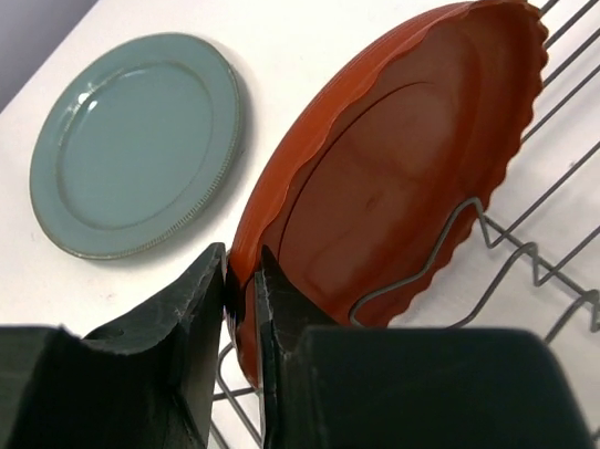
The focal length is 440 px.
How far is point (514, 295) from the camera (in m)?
0.248
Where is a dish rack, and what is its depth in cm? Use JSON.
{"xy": [537, 232], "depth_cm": 25.5}
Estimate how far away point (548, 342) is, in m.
0.233
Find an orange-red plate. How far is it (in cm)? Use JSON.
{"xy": [412, 133], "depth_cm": 18.0}
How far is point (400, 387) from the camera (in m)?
0.031
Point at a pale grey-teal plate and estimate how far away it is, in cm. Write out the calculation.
Position in the image: (138, 141)
Endpoints: (47, 235), (224, 58)
Span in the image = sqrt((224 - 47)**2 + (235 - 58)**2) = 250 px
Real span ~ 21.9 cm
Distance = focal length * real span / span in the image = 440 * 21.9 / 250 = 38.5 cm
